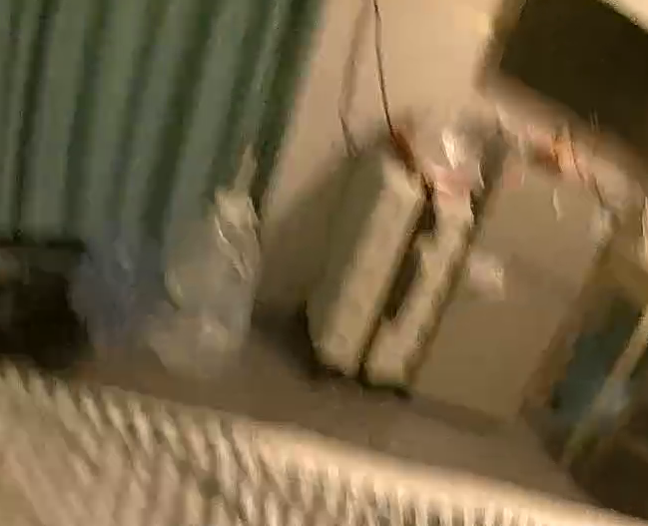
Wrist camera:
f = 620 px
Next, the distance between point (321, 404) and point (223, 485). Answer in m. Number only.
1.274
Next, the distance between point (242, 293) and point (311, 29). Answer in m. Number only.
0.837
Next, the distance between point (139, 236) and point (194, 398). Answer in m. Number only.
0.717
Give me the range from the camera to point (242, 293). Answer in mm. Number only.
1496
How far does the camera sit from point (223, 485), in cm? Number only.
36.0
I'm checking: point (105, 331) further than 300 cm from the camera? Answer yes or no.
No
